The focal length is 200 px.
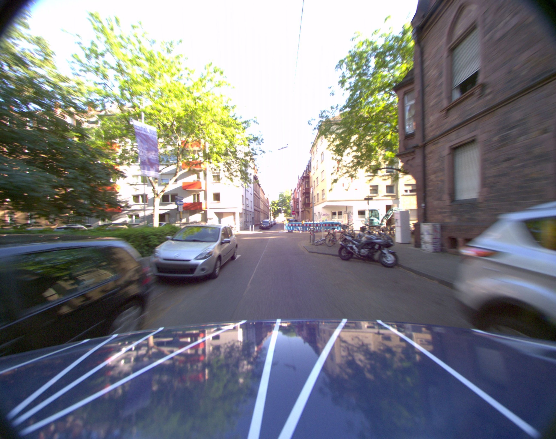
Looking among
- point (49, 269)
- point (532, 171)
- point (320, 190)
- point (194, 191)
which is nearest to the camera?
point (49, 269)

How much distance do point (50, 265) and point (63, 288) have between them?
310 mm

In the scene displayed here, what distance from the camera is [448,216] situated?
7.38m

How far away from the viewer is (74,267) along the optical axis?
6.56 feet

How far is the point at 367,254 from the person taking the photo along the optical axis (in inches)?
261

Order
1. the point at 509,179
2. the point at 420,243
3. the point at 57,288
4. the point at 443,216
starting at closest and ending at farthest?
1. the point at 57,288
2. the point at 509,179
3. the point at 443,216
4. the point at 420,243

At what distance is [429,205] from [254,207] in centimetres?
3613

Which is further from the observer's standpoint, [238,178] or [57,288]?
[238,178]

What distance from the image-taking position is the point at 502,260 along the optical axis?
1.84 m

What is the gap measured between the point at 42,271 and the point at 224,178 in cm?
2288

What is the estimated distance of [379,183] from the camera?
25.5 m

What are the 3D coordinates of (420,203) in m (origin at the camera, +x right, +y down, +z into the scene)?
(6.25, -0.79, 8.65)

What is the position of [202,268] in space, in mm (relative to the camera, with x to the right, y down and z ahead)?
(-1855, 1133, 4745)

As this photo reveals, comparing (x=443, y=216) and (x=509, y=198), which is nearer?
(x=509, y=198)

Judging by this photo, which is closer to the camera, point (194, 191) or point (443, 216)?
point (443, 216)

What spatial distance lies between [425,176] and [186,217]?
88.0 ft

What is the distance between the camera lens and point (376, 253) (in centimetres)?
645

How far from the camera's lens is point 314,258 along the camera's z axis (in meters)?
8.31

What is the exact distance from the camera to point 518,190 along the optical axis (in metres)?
5.20

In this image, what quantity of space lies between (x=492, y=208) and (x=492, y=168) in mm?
1190

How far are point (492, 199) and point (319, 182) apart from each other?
85.6ft

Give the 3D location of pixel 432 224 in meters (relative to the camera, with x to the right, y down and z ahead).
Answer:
(6.35, 0.14, 8.10)

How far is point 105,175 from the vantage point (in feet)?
26.3
